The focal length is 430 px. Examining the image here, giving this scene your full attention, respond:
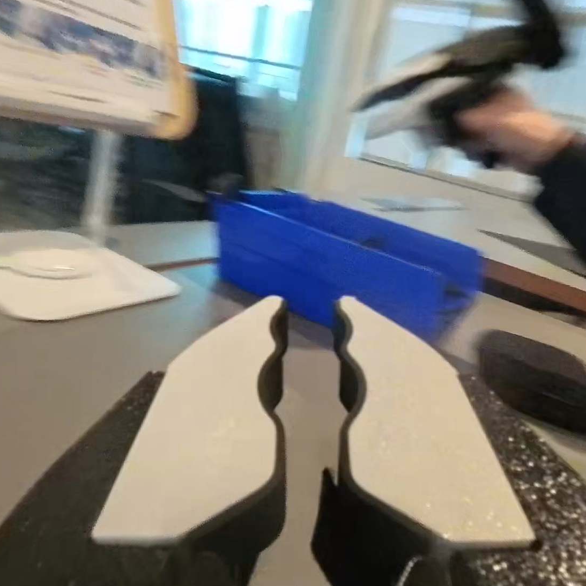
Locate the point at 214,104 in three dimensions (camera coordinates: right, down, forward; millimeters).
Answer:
(-238, -578, 1424)

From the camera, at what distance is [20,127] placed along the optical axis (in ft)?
9.84

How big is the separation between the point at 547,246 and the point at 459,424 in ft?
4.00

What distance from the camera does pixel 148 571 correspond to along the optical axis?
0.06 m

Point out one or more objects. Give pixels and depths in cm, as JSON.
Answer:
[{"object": "blue bin", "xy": [342, 268], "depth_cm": 44.4}]

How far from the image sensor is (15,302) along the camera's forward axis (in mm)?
382

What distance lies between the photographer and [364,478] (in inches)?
2.72

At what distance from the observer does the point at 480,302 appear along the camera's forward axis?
2.350 ft

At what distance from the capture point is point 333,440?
0.30 metres

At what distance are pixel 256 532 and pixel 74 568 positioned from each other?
27 mm

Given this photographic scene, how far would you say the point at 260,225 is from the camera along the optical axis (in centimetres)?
48.9

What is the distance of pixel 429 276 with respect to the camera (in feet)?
1.29

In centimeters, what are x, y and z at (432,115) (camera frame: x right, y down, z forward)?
(12.2, -15.1, 38.4)

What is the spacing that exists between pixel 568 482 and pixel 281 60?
5.33 m
